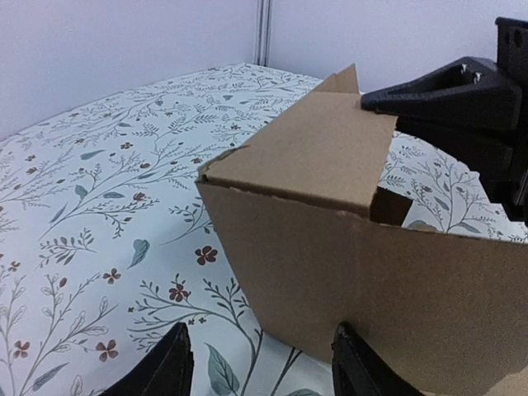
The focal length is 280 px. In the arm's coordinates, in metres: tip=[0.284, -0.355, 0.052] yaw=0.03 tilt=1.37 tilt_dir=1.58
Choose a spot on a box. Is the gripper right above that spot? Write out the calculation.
Box: at (322, 255)
Going straight down, the gripper lands at: (255, 378)
Offset right in the picture ≈ 0.016 m
Offset up in the picture ≈ 0.014 m
Picture right, in the arm's axes = (cos(yaw), sin(yaw)) = (cos(0.03), sin(0.03)) = (1.000, 0.030)
Picture up, in the arm's axes = (-sin(yaw), cos(yaw)) = (-0.030, 1.000)
Move = offset right × picture right + offset up × picture up = 0.016 × (1.000, 0.030) + 0.014 × (-0.030, 1.000) = (0.016, 0.014) m
Goal = tip + move = (0.284, -0.355) + (0.016, 0.014) = (0.300, -0.341) m
Distance to move = √(0.016² + 0.014²) = 0.021 m
Lined up (within 0.02 m)? 0.021 ≥ 0.02, so no
